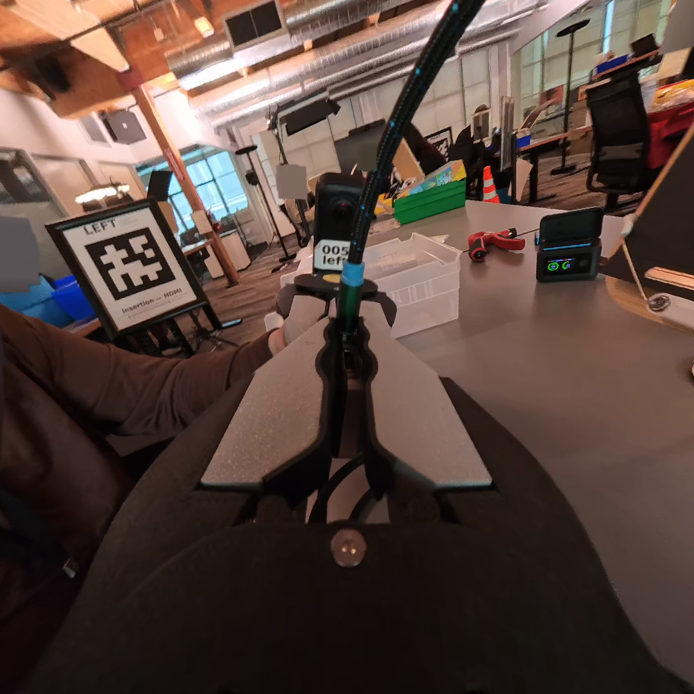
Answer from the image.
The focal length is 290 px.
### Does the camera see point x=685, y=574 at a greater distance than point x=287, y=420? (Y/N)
Y

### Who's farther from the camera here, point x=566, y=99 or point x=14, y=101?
point x=566, y=99

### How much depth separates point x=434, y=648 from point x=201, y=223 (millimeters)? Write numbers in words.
four thousand five hundred eighty-six millimetres

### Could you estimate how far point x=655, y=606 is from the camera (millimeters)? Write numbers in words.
one hundred forty-eight millimetres

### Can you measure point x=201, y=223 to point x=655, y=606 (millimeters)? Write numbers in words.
five thousand five hundred twenty-four millimetres

